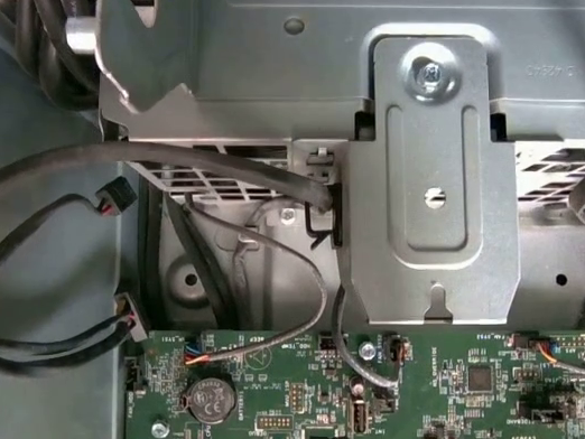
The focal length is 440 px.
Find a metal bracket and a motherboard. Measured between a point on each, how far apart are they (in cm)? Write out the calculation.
Metal bracket: pixel (428, 195), depth ≈ 12.5 cm
Motherboard: pixel (483, 419), depth ≈ 20.2 cm
Difference across the image ≈ 10.2 cm
Depth difference = 20.2 - 12.5 = 7.7 cm
Distance = √(difference across the image² + depth difference²) = √(10.2² + 7.7²) = 12.8 cm
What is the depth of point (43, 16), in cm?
10.8
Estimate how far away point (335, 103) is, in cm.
12.8
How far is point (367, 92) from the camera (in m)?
0.129
